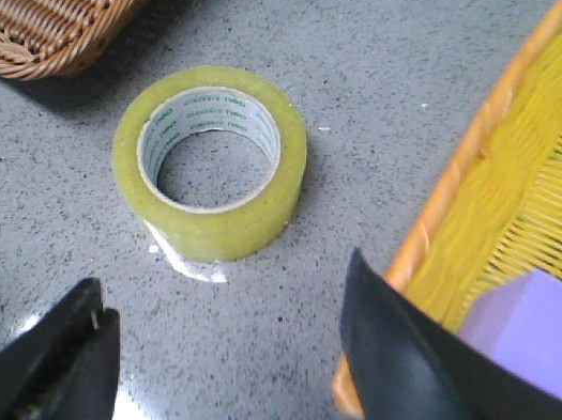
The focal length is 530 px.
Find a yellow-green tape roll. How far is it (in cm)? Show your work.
Pixel: (201, 99)
Edge pixels: (146, 90), (283, 227)
Size in the image = √((283 - 146)² + (227 - 90)²) = 194 px
Real size ≈ 11.5 cm
Depth = focal length · real size / size in the image = 530 · 11.5 / 194 = 31.4 cm
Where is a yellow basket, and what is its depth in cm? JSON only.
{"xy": [487, 228], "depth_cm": 29.1}
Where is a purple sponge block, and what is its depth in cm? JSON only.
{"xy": [513, 324], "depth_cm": 22.2}
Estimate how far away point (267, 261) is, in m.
0.32
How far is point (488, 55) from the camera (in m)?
0.37
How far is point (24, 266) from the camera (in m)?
0.33
